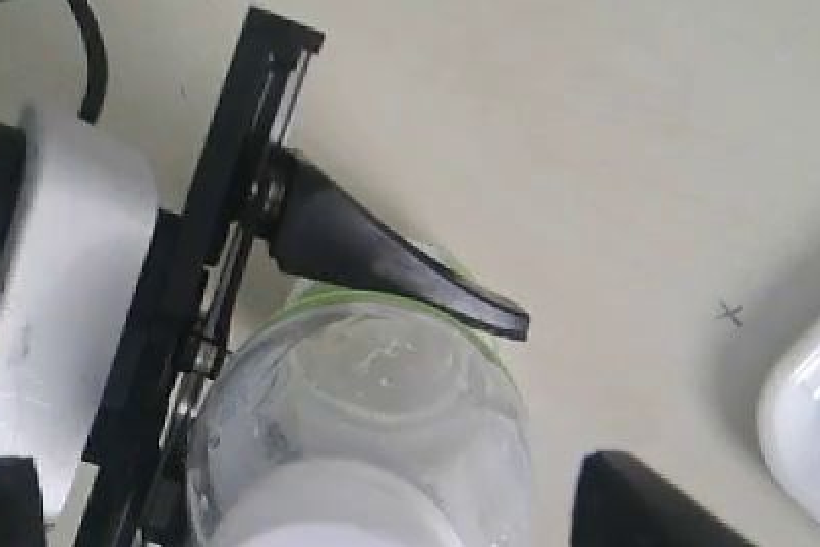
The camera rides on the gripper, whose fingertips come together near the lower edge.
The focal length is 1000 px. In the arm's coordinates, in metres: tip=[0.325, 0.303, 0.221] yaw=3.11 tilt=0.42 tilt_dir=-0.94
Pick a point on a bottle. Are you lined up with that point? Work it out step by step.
Bottle: at (359, 462)
Where the gripper would land: (348, 487)
Offset right in the image ~ 0.000 m
Offset up in the image ~ 0.000 m
Image right, in the arm's axes = (cos(yaw), sin(yaw)) = (cos(3.11), sin(3.11)) = (-1.000, 0.032)
Image up, in the arm's axes = (-sin(yaw), cos(yaw)) = (-0.032, -1.000)
Move = offset right * image right + offset up * image up = 0.000 * (-1.000, 0.032) + 0.000 * (-0.032, -1.000) = (0.000, 0.000) m
Goal = tip + move = (0.325, 0.303) + (0.000, 0.000) = (0.325, 0.303) m
Length of the move = sqrt(0.000**2 + 0.000**2) = 0.000 m
Lined up (within 0.02 m)? 0.000 < 0.02, so yes
